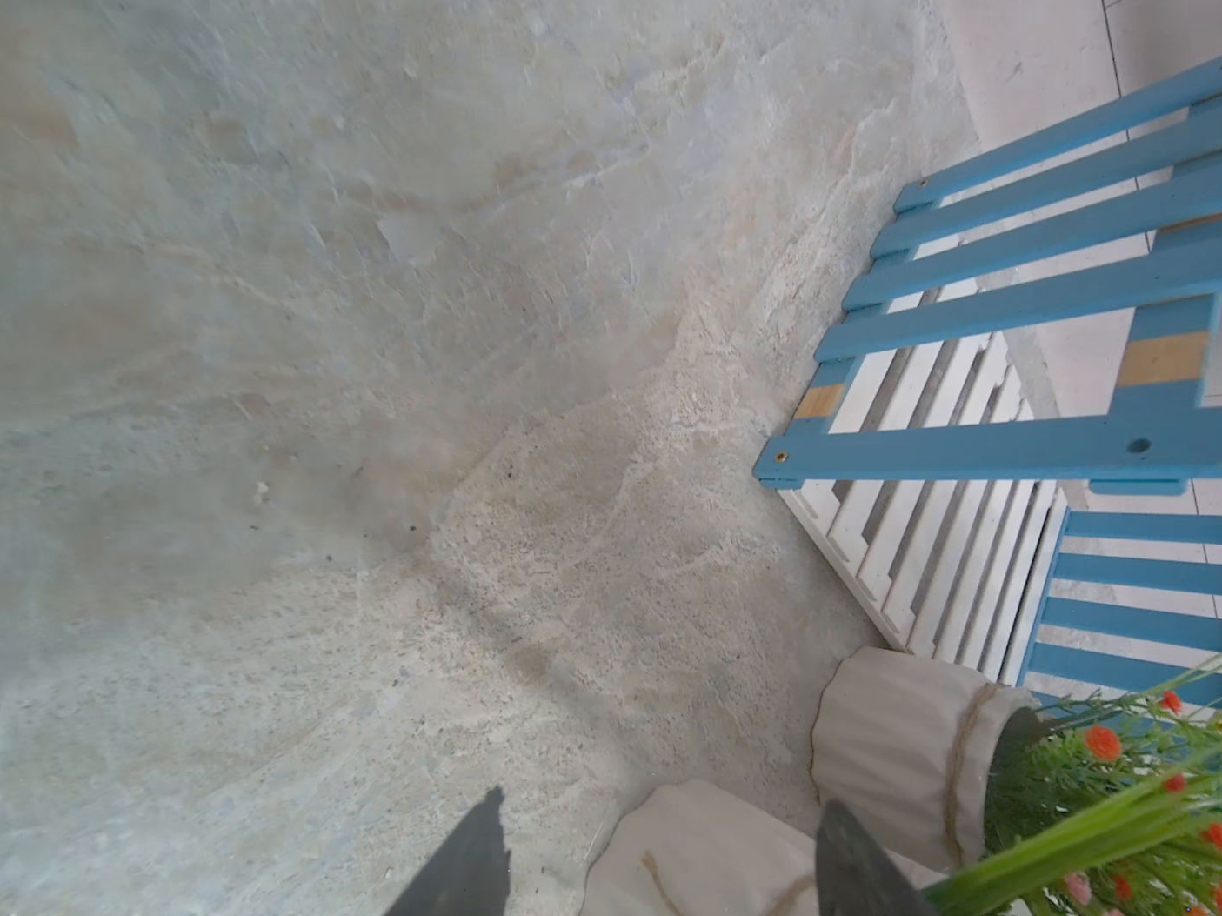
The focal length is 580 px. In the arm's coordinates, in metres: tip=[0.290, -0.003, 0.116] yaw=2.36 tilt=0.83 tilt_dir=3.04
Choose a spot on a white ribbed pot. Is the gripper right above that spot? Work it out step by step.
White ribbed pot: pixel (693, 891)
Where the gripper would land: (444, 662)
Offset right in the image ≈ 0.060 m
Offset up in the image ≈ -0.066 m
Image right, in the arm's axes = (cos(yaw), sin(yaw)) = (cos(2.36), sin(2.36)) = (-0.710, 0.704)
Image up, in the arm's axes = (-sin(yaw), cos(yaw)) = (-0.704, -0.710)
Move = offset right × image right + offset up × image up = 0.060 × (-0.710, 0.704) + (-0.066) × (-0.704, -0.710) = (0.004, 0.089) m
New position = tip + move = (0.290, -0.003) + (0.004, 0.089) = (0.294, 0.086) m
Distance to move = √(0.004² + 0.089²) = 0.089 m
Lined up (within 0.02 m)? 0.089 ≥ 0.02, so no
